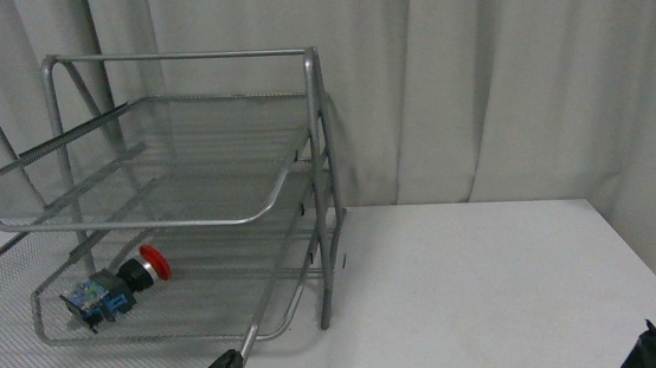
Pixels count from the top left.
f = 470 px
| the rack at (320, 193) lateral position vs fingertips | Left 7 centimetres. |
| the rack at (320, 193) forward offset from the gripper tips along the gripper's axis | 38 centimetres. |
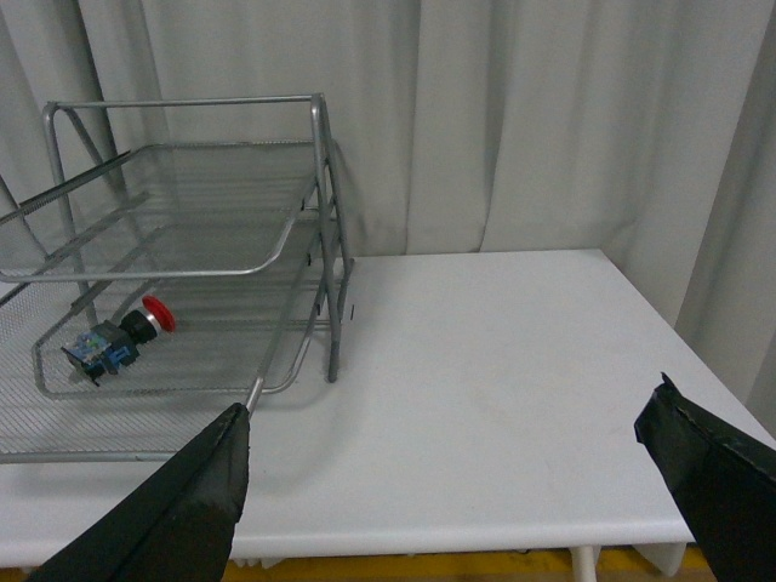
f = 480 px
| the button at (119, 336) lateral position vs fingertips | Left 22 centimetres. |
| the button at (119, 336) forward offset from the gripper tips along the gripper's axis | 24 centimetres. |
